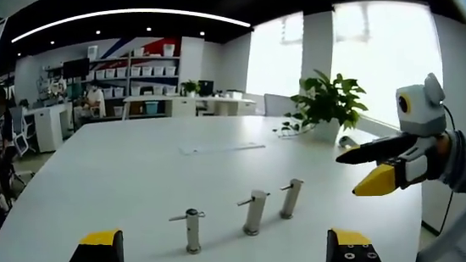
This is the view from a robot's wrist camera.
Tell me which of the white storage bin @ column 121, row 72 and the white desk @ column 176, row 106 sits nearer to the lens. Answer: The white desk.
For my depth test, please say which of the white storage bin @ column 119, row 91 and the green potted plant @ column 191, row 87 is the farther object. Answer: The white storage bin.
